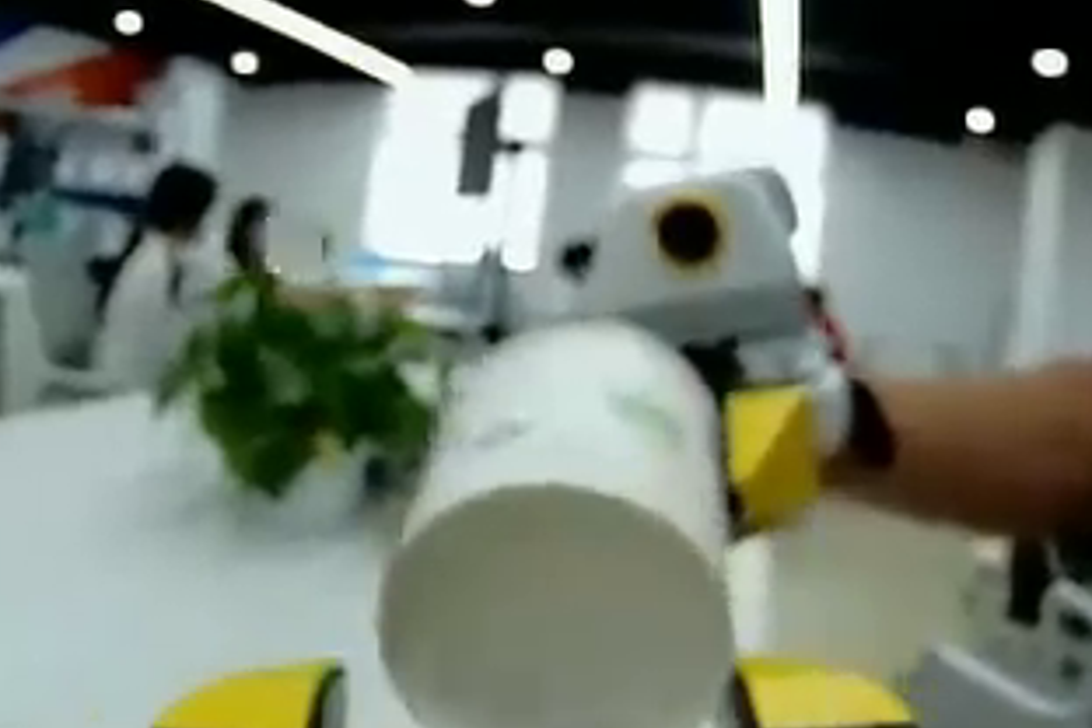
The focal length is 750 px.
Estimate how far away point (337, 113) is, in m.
6.308
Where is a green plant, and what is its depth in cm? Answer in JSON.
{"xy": [288, 379], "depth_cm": 77.7}
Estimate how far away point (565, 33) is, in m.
5.191
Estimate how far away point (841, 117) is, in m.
5.240
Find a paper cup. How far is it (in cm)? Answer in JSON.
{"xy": [554, 607], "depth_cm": 9.9}
